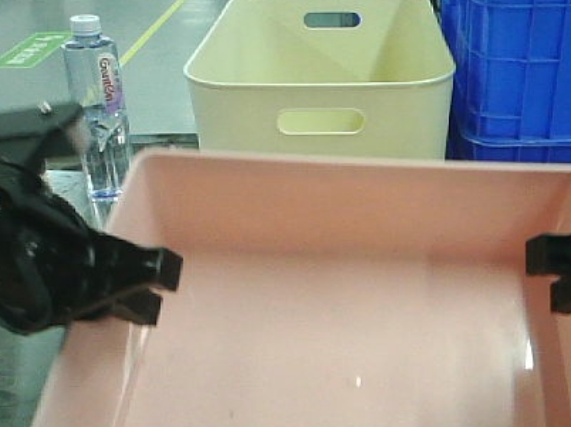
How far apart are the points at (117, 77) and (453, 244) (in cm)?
50.3
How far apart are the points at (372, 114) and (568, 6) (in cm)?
19.5
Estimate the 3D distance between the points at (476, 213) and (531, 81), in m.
0.176
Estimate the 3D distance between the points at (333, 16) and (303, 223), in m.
0.474
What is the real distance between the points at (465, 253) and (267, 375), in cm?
17.8
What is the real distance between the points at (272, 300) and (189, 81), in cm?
22.7
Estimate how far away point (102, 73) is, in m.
0.830
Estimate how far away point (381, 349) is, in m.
0.499
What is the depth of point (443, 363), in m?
0.491
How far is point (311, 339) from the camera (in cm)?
50.3
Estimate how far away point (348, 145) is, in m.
0.639
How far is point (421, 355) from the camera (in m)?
0.496
